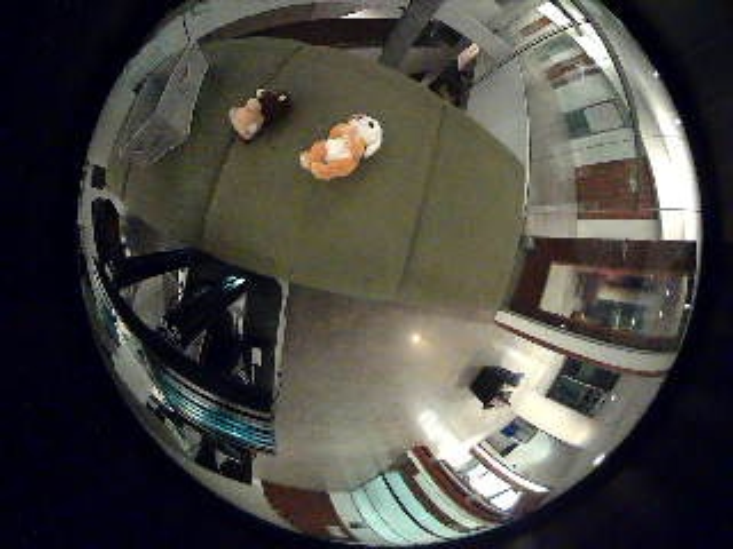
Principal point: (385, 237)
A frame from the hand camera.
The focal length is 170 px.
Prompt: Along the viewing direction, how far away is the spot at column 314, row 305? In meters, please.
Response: 0.815

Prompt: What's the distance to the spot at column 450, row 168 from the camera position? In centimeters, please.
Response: 51.6

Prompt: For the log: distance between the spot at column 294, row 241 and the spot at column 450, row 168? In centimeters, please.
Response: 50.1

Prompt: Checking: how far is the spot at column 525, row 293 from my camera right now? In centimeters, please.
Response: 121.7

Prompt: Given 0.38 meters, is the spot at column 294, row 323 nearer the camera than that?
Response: no

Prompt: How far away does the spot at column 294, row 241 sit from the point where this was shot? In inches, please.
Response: 14.6

